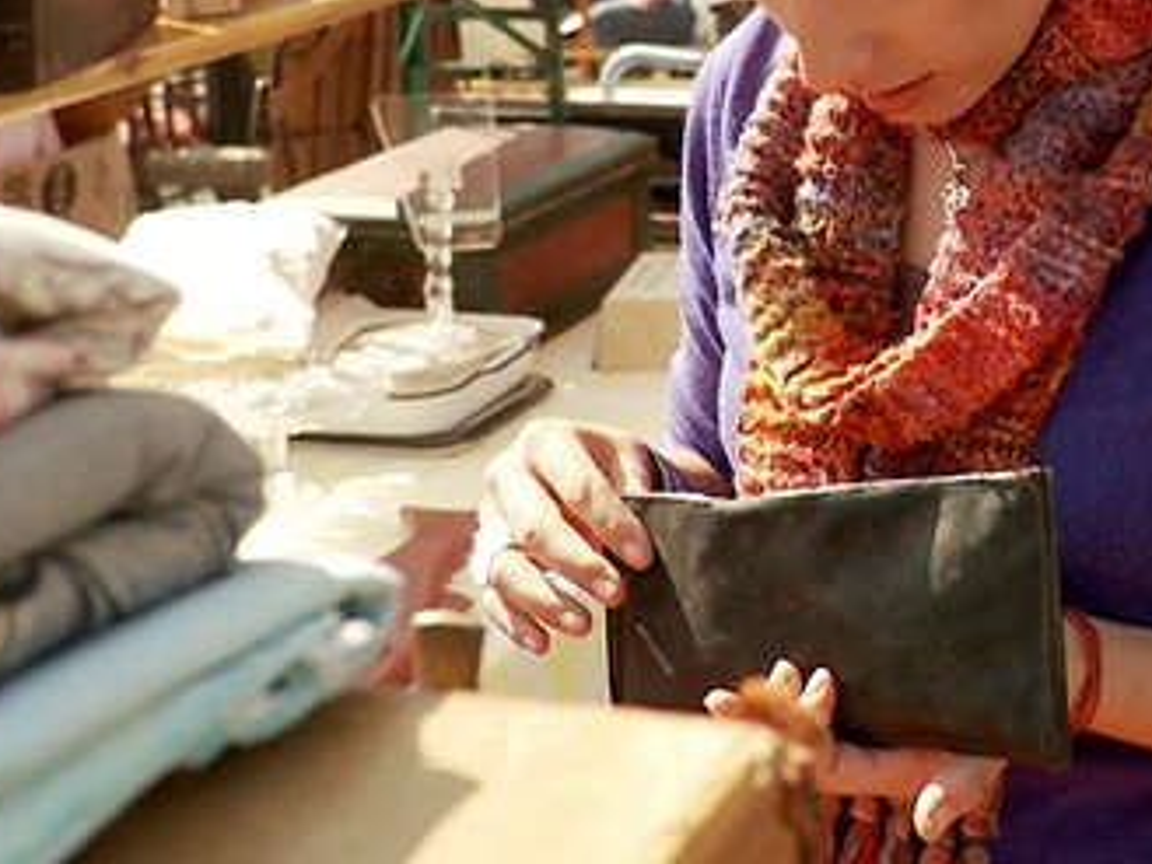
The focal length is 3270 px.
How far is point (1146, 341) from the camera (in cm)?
171.8
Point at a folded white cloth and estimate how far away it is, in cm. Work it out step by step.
Pixel: (236, 278)
Endpoints: (124, 253), (323, 285)
Apparent size = sqrt((323 - 124)**2 + (285 - 253)**2) = 202 px
True size ~ 15.1 cm
Depth = focal length * true size / apparent size = 3270 * 15.1 / 202 = 244.4 cm
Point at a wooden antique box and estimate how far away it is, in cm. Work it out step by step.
Pixel: (537, 225)
Endpoints: (278, 201), (649, 211)
Apparent size = sqrt((649 - 278)**2 + (211 - 201)**2) = 371 px
True size ~ 33.1 cm
Depth = focal length * true size / apparent size = 3270 * 33.1 / 371 = 291.7 cm
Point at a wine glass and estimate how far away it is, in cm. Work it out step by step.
Pixel: (446, 204)
Endpoints: (442, 92), (449, 358)
Apparent size = sqrt((449 - 442)**2 + (358 - 92)**2) = 266 px
True size ~ 22.4 cm
Depth = focal length * true size / apparent size = 3270 * 22.4 / 266 = 275.4 cm
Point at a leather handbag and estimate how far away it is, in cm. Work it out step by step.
Pixel: (863, 606)
Endpoints: (628, 585), (1062, 627)
Apparent size = sqrt((1062 - 628)**2 + (627 - 585)**2) = 436 px
True size ~ 21.5 cm
Depth = focal length * true size / apparent size = 3270 * 21.5 / 436 = 161.2 cm
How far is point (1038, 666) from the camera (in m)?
1.591
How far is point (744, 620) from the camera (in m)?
1.640
